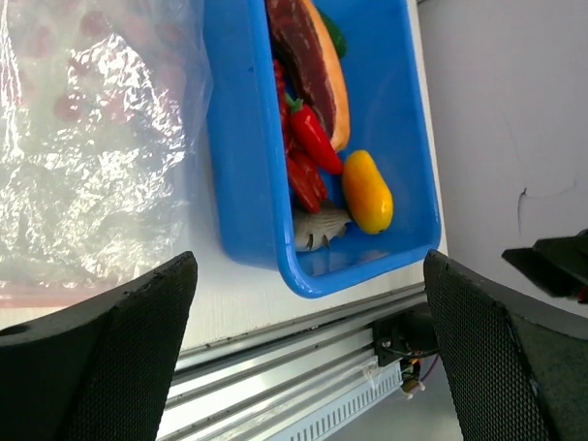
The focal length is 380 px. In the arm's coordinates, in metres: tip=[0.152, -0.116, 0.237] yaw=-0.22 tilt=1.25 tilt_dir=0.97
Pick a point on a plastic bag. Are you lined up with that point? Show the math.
Plastic bag: at (107, 75)
Spot straight below the gripper: (97, 266)
Offset right in the picture ≈ -0.009 m (as if seen from straight overhead; perspective puts the point's pixel right of the landing spot)
Offset up in the picture ≈ 0.162 m
Picture right, in the arm's axes = (cos(yaw), sin(yaw)) = (cos(-0.22), sin(-0.22)) = (0.976, -0.218)
Picture up, in the arm's axes = (-sin(yaw), cos(yaw)) = (0.218, 0.976)
Move = offset right × picture right + offset up × picture up = -0.009 × (0.976, -0.218) + 0.162 × (0.218, 0.976) = (0.027, 0.160) m
New position = tip + move = (0.152, -0.116) + (0.027, 0.160) = (0.179, 0.044) m
Length of the move = √(0.027² + 0.160²) = 0.162 m
Lined up (within 0.02 m)? 0.162 ≥ 0.02, so no
